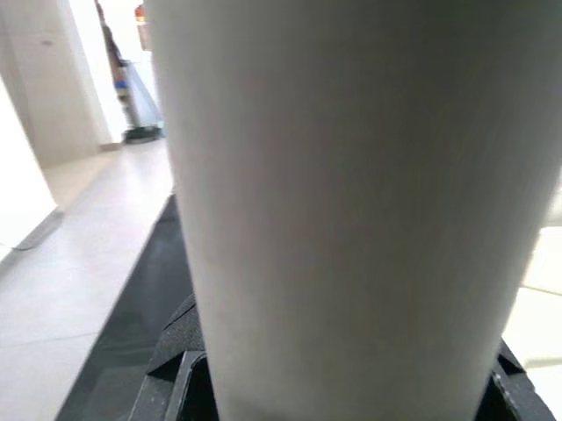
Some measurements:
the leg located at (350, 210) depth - 44 mm
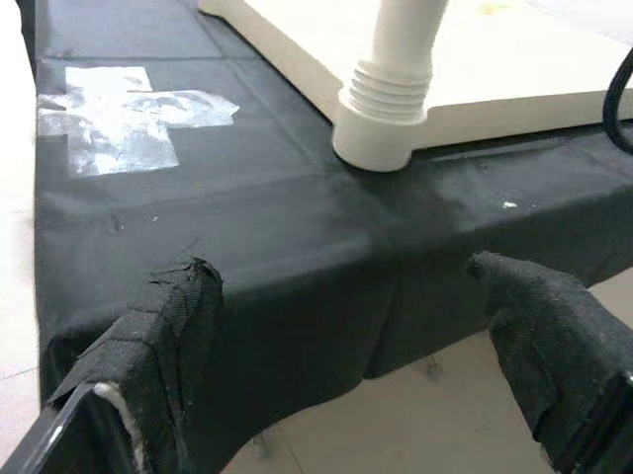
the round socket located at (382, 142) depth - 233 mm
